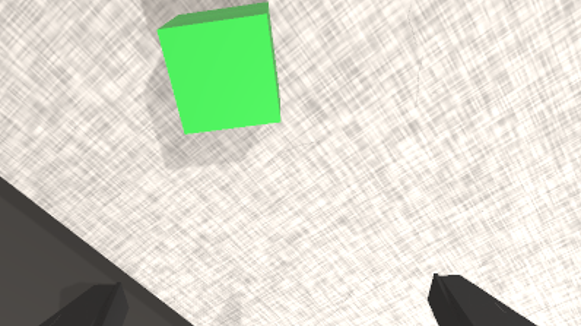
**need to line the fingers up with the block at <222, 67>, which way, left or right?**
Left.

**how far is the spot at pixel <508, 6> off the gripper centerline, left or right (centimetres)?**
Right: 10.7 cm.

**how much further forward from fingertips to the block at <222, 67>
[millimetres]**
Around 93 mm.

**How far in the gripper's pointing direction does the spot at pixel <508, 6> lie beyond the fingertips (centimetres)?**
Around 13.3 cm.

